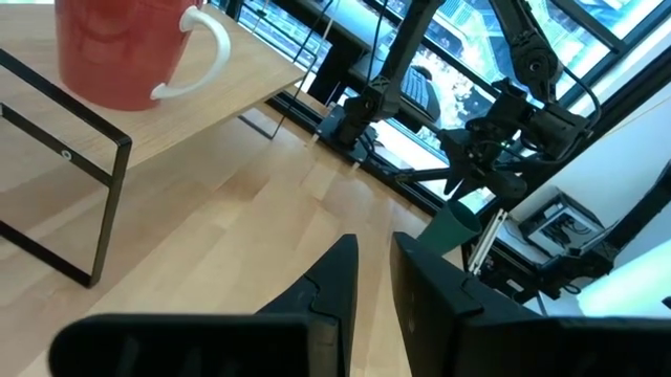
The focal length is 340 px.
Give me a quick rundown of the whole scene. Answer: A wrist or gripper camera looks across a light wood tabletop, with black fingers at the bottom edge. There's a wooden shelf on a black metal frame at the left with a mug on it, and a black robot arm with cables stands toward the back. Large windows and a keyboard are visible behind the table.
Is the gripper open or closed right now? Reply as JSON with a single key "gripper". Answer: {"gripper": "open"}
Tell me the distance between the white handle seen at (222, 49) and pixel (265, 114). Use m. Leave out the unit. Answer: 0.454
Let me know the depth of the white handle seen at (222, 49). Use m. Leave out the unit. Answer: 0.251
Need to know how much deeper pixel (302, 206) is than pixel (36, 264). Use m. Leave out the unit. Answer: 0.258
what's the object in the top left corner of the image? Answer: It's a red mug with a white handle.
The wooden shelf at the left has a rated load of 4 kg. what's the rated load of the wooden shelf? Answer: The wooden shelf is rated for 4 kg.
